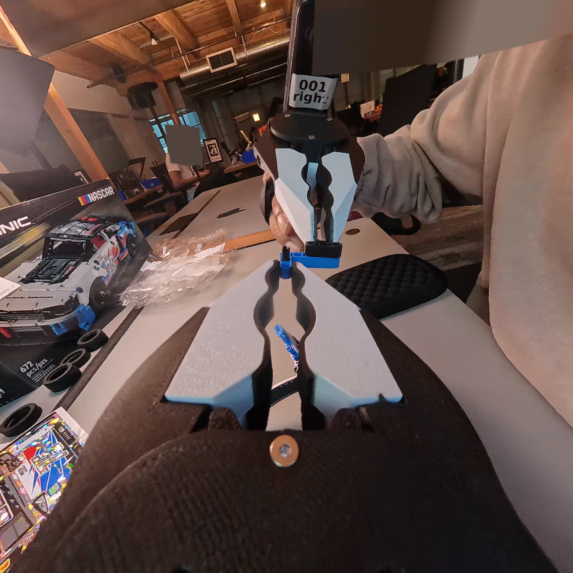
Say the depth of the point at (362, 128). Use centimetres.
roughly 379.0 cm
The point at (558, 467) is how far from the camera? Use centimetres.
roughly 17.8 cm
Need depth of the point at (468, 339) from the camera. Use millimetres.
roughly 280 mm
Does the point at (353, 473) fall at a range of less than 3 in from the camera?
yes
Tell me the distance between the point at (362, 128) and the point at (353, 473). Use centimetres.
roughly 467.0 cm
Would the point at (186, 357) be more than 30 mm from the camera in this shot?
yes
